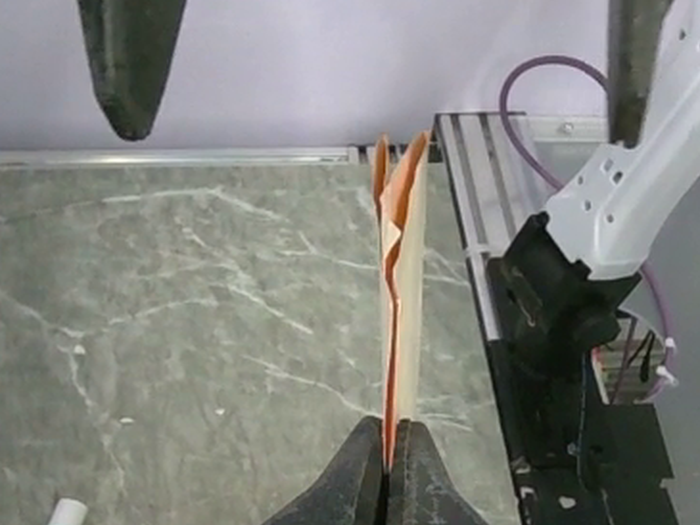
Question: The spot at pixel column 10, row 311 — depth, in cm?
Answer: ~67.7 centimeters.

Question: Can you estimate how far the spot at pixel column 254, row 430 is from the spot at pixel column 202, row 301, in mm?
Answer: ~126 millimeters.

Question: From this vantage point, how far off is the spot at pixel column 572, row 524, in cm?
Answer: ~57.9 centimeters.

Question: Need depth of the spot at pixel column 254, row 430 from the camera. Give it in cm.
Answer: ~62.0 centimeters.

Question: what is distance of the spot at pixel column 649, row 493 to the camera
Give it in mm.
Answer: ~593 millimeters.

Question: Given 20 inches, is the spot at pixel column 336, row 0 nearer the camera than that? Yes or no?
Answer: No.

